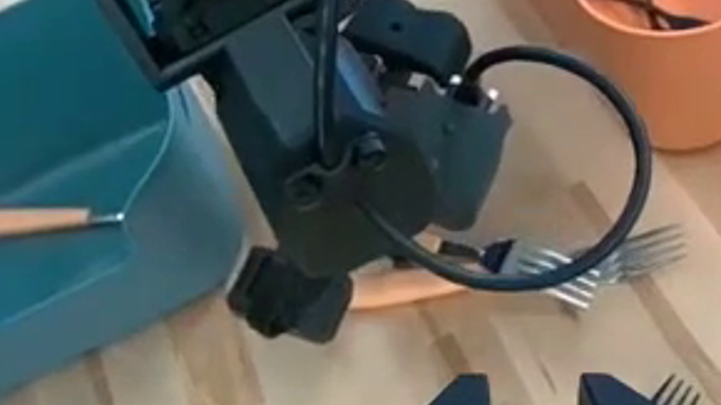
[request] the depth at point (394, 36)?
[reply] 0.402 m
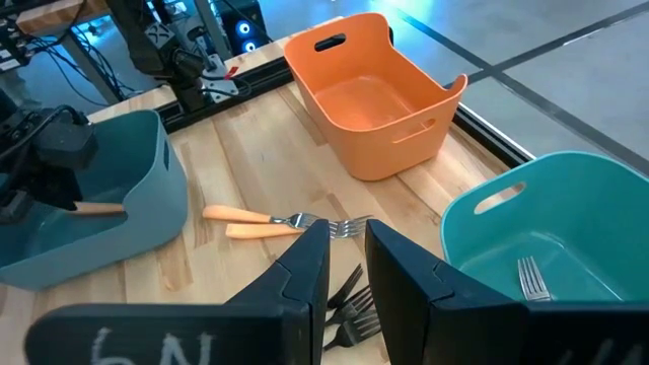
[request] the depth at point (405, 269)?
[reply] 0.073 m
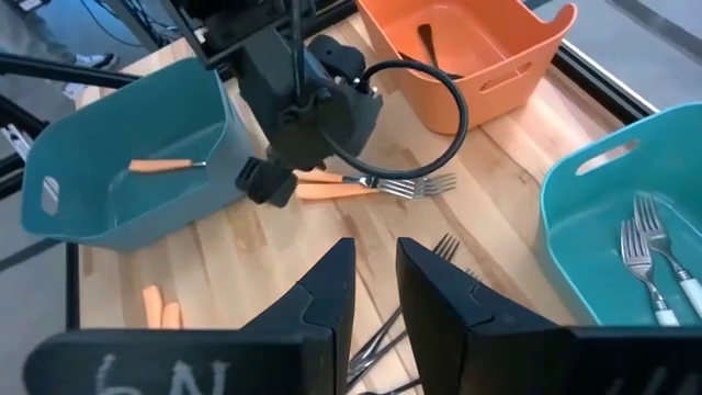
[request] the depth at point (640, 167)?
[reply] 0.337 m
